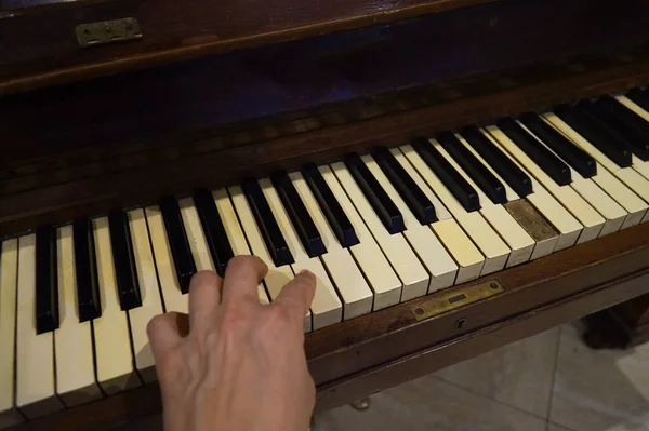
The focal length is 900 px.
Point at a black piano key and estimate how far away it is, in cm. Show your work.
Position in the image: (47, 280)
Endpoints: (45, 226), (47, 332)
Apparent span = √((47 − 45)² + (332 − 226)²) = 106 px
True span ≈ 7.6 cm
Depth = focal length × true span / apparent span = 900 × 7.6 / 106 = 64.5 cm
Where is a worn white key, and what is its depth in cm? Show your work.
Position in the image: (31, 344)
Endpoints: (25, 236), (38, 415)
Apparent span = √((38 − 25)² + (415 − 236)²) = 179 px
True span ≈ 12.2 cm
Depth = focal length × true span / apparent span = 900 × 12.2 / 179 = 61.3 cm
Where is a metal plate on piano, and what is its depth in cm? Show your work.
Position in the image: (457, 299)
Endpoints: (412, 313), (502, 285)
Apparent span = √((502 − 412)² + (313 − 285)²) = 94 px
True span ≈ 7.2 cm
Depth = focal length × true span / apparent span = 900 × 7.2 / 94 = 68.9 cm
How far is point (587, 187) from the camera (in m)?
0.741
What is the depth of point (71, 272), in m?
0.662
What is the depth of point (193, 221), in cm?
69.8
